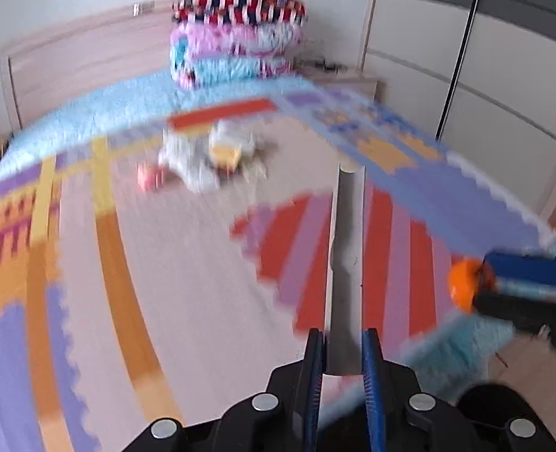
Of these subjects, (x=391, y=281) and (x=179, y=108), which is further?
(x=179, y=108)

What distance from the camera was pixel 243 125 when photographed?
0.467m

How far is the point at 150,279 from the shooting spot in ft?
0.845

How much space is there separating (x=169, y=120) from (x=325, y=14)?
6.438 feet

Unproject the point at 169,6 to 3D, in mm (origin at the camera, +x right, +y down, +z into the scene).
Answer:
(-672, -1232, 1481)

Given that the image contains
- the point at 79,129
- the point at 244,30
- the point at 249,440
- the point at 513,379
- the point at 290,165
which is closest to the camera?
the point at 249,440

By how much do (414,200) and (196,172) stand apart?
24.5 cm

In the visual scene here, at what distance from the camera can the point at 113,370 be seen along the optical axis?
19.6 cm

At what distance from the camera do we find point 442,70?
1.662 meters

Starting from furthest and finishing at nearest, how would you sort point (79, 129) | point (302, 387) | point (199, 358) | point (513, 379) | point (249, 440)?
1. point (79, 129)
2. point (513, 379)
3. point (199, 358)
4. point (302, 387)
5. point (249, 440)

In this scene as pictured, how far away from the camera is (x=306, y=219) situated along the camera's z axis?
318 mm

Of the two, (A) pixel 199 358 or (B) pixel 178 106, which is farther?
(B) pixel 178 106

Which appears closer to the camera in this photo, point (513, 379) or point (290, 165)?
point (290, 165)

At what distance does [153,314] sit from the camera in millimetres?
233

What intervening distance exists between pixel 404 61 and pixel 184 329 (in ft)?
7.312

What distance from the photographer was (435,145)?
1.512ft

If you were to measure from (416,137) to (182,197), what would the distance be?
14.16 inches

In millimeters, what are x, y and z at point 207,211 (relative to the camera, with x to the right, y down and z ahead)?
(-70, -15, 322)

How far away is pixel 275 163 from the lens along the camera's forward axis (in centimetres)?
39.3

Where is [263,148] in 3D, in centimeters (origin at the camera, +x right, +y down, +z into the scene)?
(-2.1, -10.0, 41.9)

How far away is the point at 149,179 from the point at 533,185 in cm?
178.4

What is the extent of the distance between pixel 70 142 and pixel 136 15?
900mm

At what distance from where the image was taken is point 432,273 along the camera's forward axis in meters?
0.266
